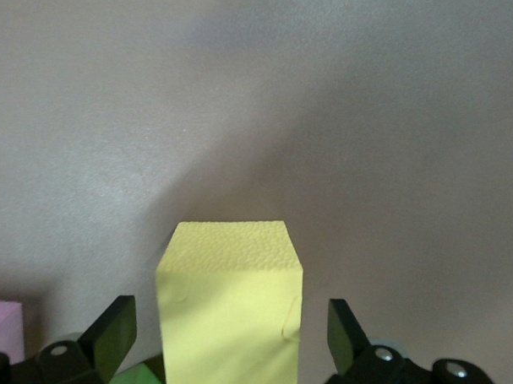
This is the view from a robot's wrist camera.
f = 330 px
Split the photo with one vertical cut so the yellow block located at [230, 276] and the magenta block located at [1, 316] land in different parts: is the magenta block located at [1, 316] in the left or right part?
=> left
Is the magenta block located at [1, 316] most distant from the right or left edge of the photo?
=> right
